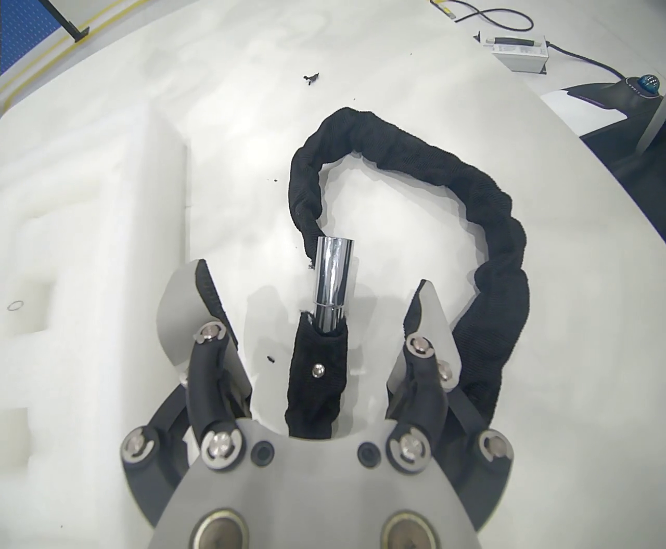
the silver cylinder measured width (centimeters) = 1.5
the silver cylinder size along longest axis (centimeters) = 4.6
